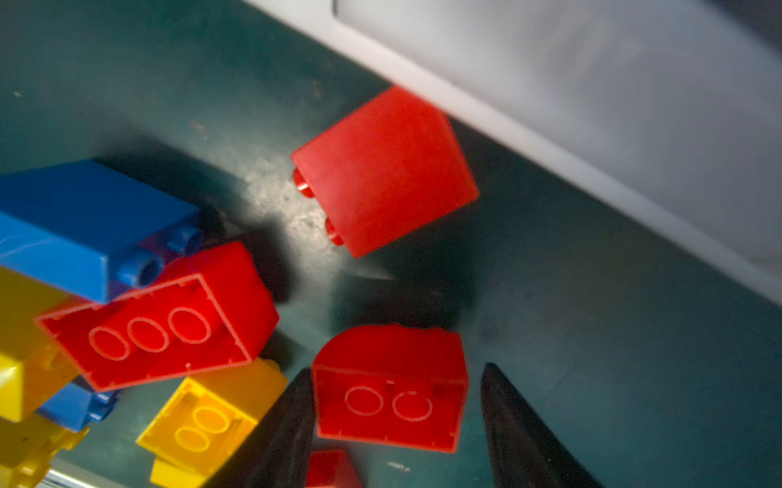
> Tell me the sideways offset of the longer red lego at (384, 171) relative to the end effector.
0.001 m left
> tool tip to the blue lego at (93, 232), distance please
0.095 m
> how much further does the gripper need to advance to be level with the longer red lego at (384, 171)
0.007 m
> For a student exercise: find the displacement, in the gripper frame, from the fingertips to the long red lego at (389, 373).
0.000 m right / 0.015 m up / 0.007 m back
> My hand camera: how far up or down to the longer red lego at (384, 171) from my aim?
0.068 m up
